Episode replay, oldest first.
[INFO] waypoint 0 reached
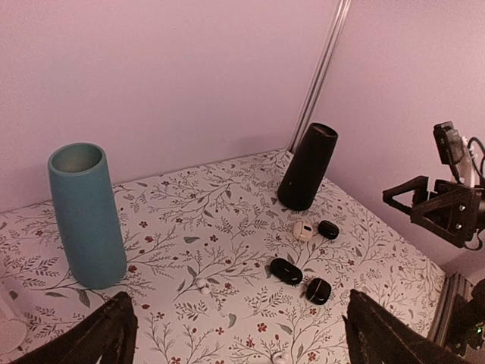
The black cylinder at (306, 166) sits 23 inches from the camera.
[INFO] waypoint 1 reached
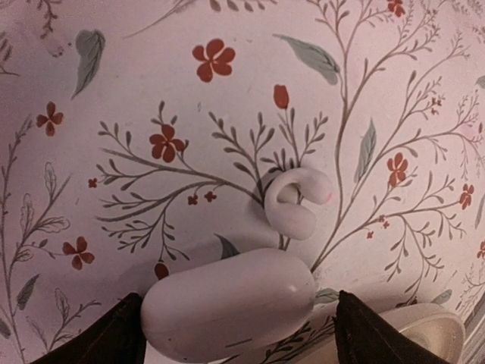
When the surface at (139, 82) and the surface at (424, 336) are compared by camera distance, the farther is the surface at (424, 336).
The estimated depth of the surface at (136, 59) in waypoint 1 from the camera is 3 inches.
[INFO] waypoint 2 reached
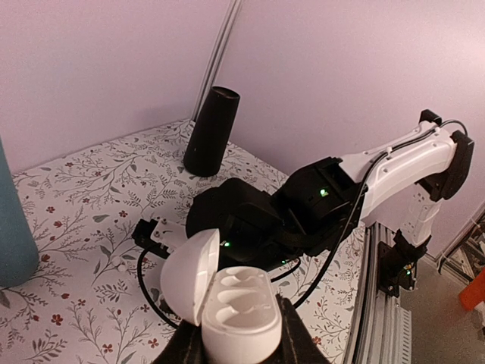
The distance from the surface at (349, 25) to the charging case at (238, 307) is 30 inches.
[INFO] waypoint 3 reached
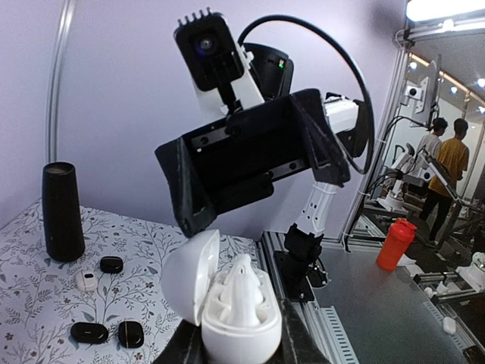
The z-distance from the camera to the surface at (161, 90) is 26 inches.
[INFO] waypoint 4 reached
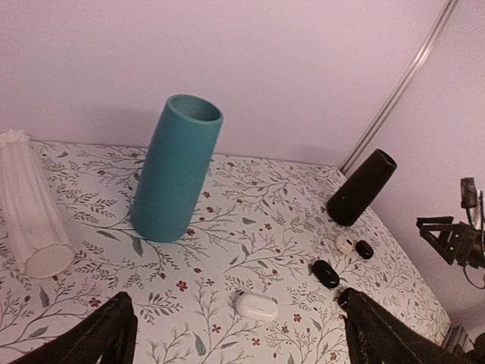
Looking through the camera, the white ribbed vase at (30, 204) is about 9 inches away.
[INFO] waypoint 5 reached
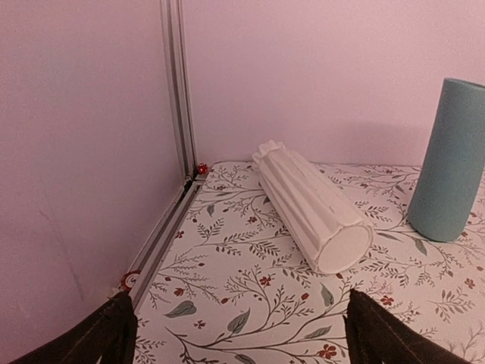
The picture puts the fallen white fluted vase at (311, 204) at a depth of 11 inches.
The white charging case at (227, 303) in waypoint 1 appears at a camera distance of 3 inches.
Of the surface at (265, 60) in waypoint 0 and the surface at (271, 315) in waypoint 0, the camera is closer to the surface at (271, 315) in waypoint 0.
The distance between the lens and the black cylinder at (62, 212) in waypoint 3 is 17 inches.
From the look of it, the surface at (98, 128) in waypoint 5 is 11 inches from the camera.
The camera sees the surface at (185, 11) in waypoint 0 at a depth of 17 inches.
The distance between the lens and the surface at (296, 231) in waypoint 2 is 10 inches.
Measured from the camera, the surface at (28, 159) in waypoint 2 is 17 inches away.
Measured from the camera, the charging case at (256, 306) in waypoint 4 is 14 inches away.
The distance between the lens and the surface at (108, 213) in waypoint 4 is 15 inches.
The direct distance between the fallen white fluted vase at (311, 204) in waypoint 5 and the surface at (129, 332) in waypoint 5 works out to 9 inches.
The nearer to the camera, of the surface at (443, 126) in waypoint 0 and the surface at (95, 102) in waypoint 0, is the surface at (443, 126) in waypoint 0.
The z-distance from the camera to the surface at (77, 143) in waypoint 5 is 10 inches.
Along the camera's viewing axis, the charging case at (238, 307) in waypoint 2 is 3 inches out.
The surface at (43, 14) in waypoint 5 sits 6 inches from the camera.
